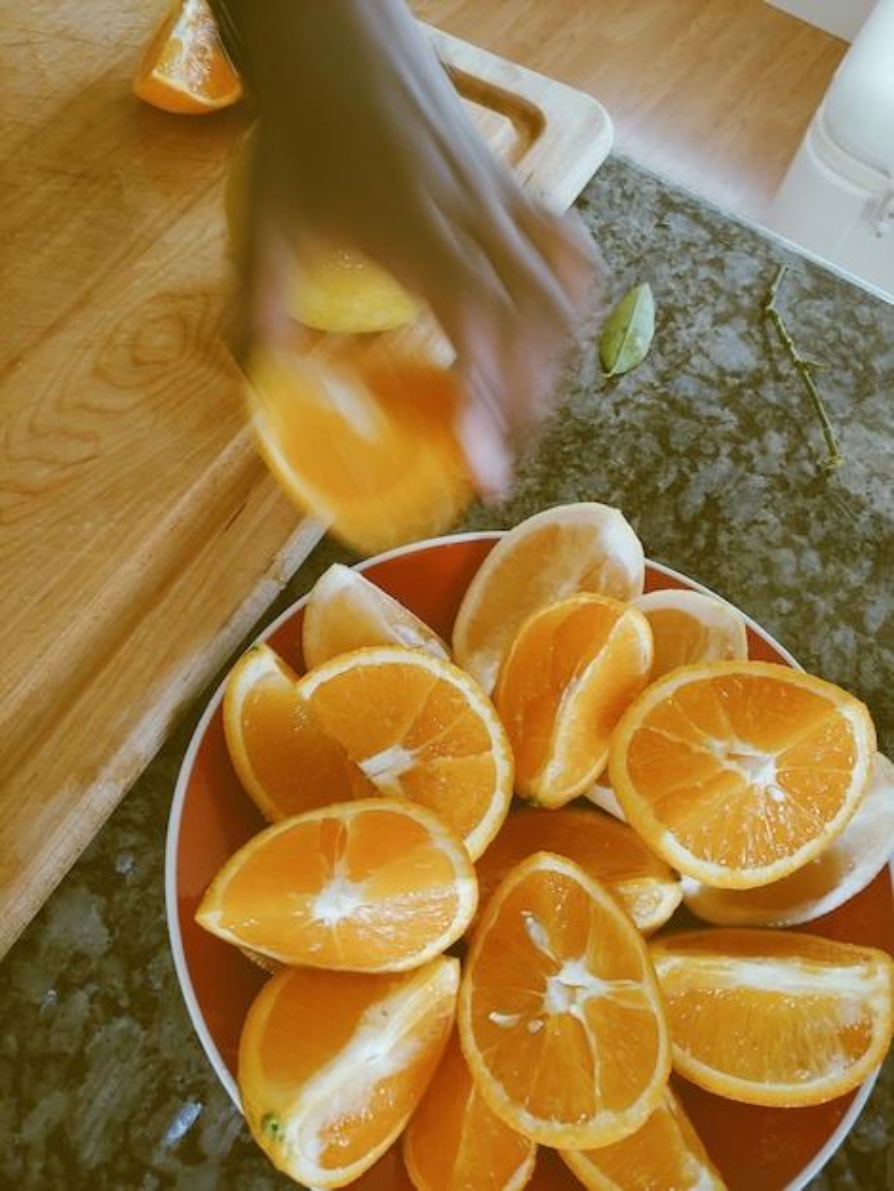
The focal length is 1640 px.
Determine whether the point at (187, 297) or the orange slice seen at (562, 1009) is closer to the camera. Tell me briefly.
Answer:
The orange slice seen at (562, 1009) is closest.
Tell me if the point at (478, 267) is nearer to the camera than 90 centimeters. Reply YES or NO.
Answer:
YES
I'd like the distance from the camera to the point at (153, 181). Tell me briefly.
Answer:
It's about 56.3 centimeters away.
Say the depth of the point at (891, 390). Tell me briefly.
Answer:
58.1 centimeters.
